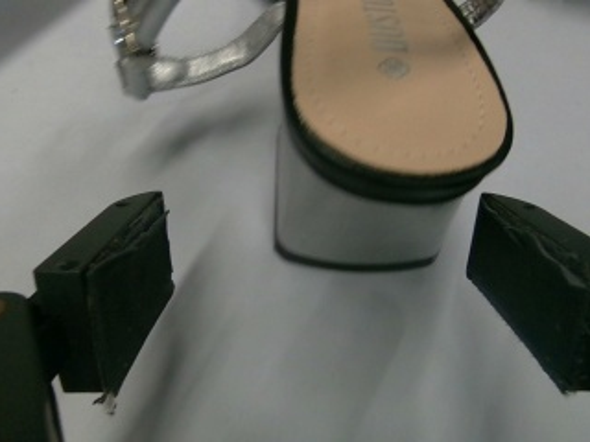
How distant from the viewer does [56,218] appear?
0.402 feet

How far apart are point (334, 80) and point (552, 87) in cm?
13.2

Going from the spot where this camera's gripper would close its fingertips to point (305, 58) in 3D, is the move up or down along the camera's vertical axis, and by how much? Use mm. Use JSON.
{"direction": "up", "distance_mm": 39}

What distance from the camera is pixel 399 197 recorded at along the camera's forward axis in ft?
0.256

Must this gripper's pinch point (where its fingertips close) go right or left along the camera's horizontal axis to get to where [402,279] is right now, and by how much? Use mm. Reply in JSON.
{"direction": "right", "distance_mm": 23}

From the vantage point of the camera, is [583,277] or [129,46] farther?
[129,46]

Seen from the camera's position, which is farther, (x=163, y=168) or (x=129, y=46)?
(x=163, y=168)

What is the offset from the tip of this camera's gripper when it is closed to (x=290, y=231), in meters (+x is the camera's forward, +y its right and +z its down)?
(0.001, -0.011, 0.001)

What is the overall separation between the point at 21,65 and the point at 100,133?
1.80 inches

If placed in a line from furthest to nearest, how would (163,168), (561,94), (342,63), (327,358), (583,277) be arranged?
(561,94) > (163,168) > (327,358) > (342,63) > (583,277)

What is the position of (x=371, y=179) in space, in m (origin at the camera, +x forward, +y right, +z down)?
(0.076, 0.015, -0.008)

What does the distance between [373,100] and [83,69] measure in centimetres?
12.1

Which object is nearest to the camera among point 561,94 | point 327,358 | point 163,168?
point 327,358

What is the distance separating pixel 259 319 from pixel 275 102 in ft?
0.268

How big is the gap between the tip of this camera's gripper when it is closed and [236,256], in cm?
3.1

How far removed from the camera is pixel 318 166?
0.266 ft

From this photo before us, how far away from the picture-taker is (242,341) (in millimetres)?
111

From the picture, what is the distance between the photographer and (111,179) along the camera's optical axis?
13.0cm

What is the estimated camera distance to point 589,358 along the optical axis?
6.7 cm

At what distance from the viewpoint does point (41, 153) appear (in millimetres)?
132

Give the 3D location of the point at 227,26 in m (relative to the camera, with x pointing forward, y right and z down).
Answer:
(0.167, -0.028, -0.082)

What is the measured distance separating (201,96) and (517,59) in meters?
0.137

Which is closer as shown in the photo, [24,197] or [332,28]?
[332,28]

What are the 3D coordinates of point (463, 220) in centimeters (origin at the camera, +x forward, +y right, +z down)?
(13.5, 5.7, 0.0)

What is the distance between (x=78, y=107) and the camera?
142mm

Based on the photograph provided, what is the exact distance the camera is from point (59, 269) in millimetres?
64

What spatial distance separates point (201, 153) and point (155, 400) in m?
0.078
